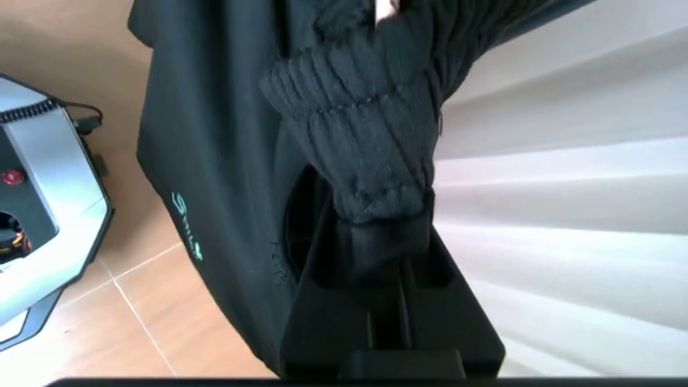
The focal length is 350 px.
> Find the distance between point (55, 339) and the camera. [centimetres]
It's 86.6 cm away.
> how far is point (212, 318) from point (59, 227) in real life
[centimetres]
Looks like 50.0 cm.
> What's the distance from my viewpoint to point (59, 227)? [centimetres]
70.1 cm.
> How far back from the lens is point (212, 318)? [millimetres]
1046 mm.
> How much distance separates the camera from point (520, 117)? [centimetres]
It's about 67.0 cm away.
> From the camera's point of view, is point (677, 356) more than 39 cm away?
Yes
